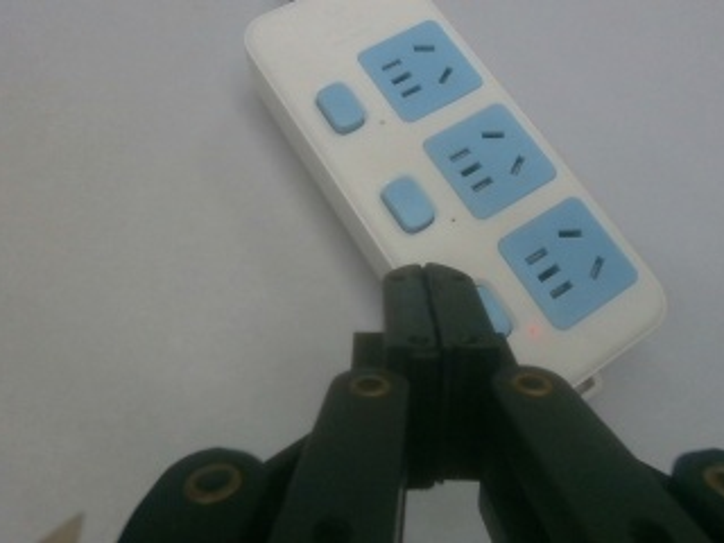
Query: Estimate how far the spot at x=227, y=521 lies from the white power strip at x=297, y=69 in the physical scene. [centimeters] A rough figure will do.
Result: 15cm.
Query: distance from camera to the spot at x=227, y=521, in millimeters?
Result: 53mm.
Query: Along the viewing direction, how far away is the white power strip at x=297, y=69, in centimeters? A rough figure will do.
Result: 17cm.
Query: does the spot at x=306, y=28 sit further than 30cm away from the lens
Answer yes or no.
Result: No.
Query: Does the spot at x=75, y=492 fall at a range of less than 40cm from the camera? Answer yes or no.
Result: Yes.
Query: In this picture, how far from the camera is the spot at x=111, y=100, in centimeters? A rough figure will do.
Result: 20cm.
